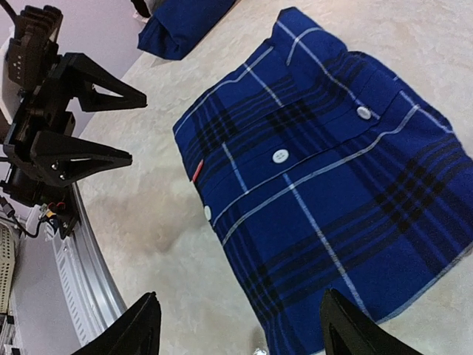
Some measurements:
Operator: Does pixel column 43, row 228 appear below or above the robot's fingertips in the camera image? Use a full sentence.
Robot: In the camera image, pixel column 43, row 228 is above the robot's fingertips.
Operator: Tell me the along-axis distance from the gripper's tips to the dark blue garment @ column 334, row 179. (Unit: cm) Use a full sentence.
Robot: The remaining forward travel before the fingers are even with the dark blue garment @ column 334, row 179 is 8.7 centimeters.
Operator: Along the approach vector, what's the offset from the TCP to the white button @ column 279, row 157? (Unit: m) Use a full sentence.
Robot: The fingertips would draw level with the white button @ column 279, row 157 after a forward move of 0.117 meters.
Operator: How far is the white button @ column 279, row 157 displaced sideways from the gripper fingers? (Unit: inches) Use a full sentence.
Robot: Centering the tool tip on the white button @ column 279, row 157 calls for a sideways translation of 1.2 inches right.
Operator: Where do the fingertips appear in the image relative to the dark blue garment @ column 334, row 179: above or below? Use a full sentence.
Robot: In the image, the fingertips are below the dark blue garment @ column 334, row 179.
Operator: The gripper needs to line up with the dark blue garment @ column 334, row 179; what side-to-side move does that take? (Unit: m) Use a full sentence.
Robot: I need to move sideways to line up with the dark blue garment @ column 334, row 179, and the move is 0.066 meters right.
